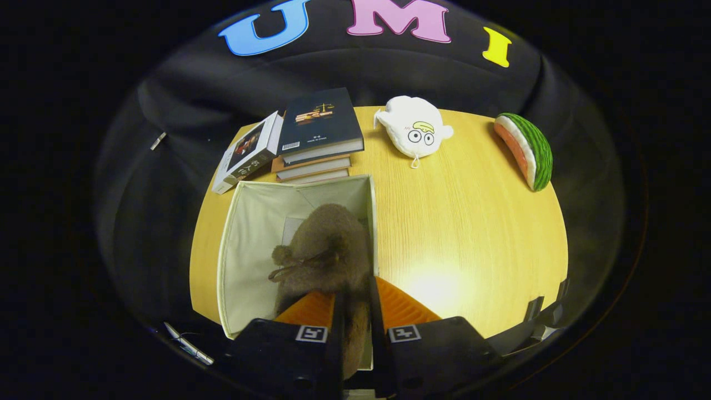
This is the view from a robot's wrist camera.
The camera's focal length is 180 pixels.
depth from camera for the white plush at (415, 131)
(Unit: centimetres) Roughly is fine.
35 centimetres

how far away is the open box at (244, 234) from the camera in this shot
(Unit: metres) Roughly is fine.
0.24 metres

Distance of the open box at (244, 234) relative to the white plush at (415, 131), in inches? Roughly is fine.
16 inches

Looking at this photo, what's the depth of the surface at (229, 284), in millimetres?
182 millimetres

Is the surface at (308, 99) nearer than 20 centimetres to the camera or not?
Nope

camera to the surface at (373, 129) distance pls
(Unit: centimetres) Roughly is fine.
49 centimetres

